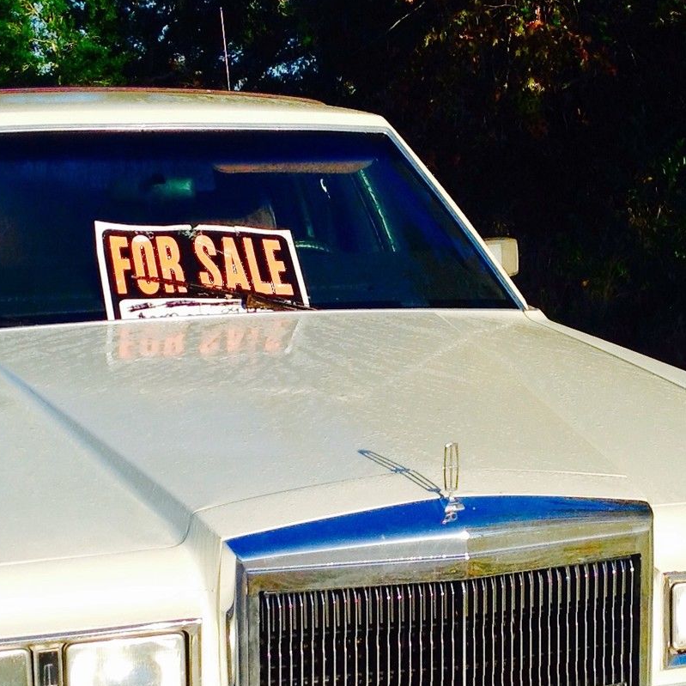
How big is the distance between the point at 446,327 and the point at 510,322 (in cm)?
26

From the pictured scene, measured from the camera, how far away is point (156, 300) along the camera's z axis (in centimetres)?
373

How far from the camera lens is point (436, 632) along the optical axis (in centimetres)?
236

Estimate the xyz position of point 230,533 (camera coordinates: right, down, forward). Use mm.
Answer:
(-181, 307, 2314)

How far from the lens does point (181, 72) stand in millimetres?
19878

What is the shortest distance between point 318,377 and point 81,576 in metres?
0.97

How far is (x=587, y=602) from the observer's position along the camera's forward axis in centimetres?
244

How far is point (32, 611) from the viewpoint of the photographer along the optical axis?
88.5 inches

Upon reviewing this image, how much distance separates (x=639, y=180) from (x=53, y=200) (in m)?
7.48

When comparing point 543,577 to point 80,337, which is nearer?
point 543,577

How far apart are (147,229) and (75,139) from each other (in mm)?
356

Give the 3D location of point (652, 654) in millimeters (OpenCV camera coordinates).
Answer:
(547, 550, 2533)

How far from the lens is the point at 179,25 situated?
18300mm

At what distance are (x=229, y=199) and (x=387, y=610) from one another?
1900mm

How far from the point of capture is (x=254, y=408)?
2.88 metres

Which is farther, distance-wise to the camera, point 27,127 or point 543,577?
point 27,127

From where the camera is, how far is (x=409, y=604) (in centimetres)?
233

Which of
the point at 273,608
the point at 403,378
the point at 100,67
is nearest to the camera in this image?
the point at 273,608

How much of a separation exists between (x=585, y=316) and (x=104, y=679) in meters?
8.14

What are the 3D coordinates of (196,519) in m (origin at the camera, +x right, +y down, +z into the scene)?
(-0.24, 0.29, 2.38)

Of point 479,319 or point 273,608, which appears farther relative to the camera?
point 479,319

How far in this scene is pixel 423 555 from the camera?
231 centimetres

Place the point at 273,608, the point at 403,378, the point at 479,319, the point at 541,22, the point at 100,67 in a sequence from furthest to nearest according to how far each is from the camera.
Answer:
the point at 100,67, the point at 541,22, the point at 479,319, the point at 403,378, the point at 273,608
